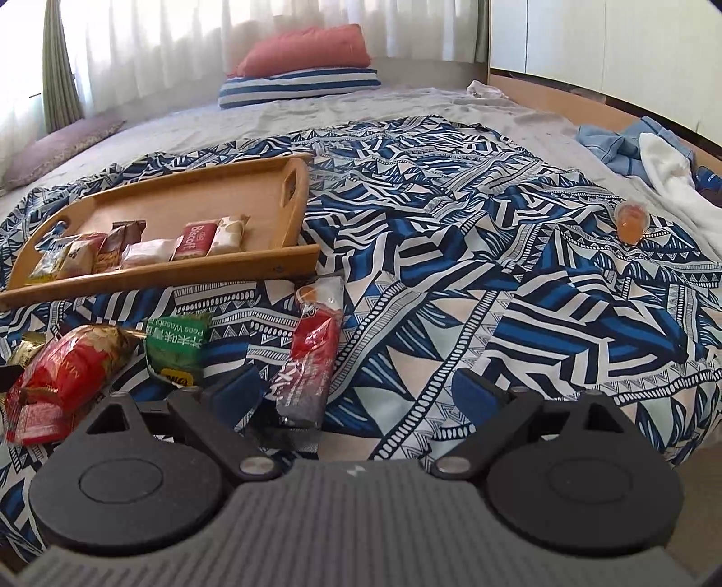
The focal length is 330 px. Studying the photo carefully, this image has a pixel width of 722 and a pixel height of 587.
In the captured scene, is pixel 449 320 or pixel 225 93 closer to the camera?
pixel 449 320

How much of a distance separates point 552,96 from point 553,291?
1108 millimetres

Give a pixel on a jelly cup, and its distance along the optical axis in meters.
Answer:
(631, 225), 0.268 meters

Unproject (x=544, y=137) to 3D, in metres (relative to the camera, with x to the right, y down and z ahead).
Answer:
(0.400, -0.319, 0.587)

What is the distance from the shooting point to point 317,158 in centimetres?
47.1

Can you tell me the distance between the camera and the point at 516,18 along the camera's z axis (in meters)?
0.88

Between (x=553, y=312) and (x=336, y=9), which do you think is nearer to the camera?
(x=553, y=312)

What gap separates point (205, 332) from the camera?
7.58 inches

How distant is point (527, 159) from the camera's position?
0.47m

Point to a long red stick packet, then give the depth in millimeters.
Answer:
[312, 357], 159 millimeters

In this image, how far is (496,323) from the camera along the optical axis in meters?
0.19

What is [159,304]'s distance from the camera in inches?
8.60

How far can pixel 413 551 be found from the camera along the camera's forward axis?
37 mm

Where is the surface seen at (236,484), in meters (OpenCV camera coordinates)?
(-0.023, 0.037, 0.053)

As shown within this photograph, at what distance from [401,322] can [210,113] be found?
1220 mm

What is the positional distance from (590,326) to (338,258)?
186 millimetres

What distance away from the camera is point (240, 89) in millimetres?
1076

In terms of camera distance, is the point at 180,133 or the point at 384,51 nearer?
the point at 180,133

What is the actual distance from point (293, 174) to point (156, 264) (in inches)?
7.61
